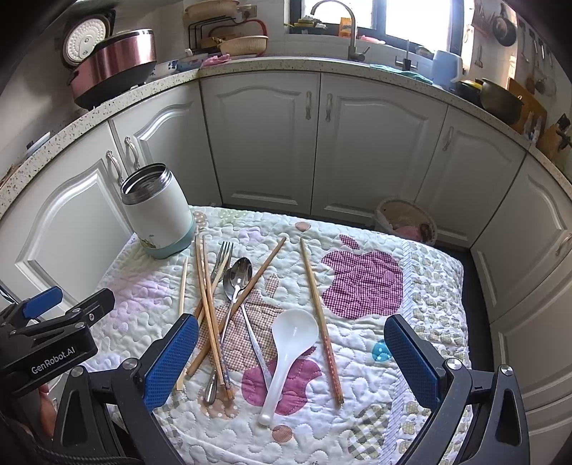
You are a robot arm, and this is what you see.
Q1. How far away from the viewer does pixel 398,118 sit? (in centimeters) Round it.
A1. approximately 59 cm

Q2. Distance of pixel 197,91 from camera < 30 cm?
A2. no

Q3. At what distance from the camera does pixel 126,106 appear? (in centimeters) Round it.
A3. approximately 35 cm

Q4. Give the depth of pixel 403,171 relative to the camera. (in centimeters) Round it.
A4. approximately 75 cm

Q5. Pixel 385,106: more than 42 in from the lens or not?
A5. no

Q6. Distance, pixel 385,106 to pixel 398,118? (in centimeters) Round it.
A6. approximately 6 cm

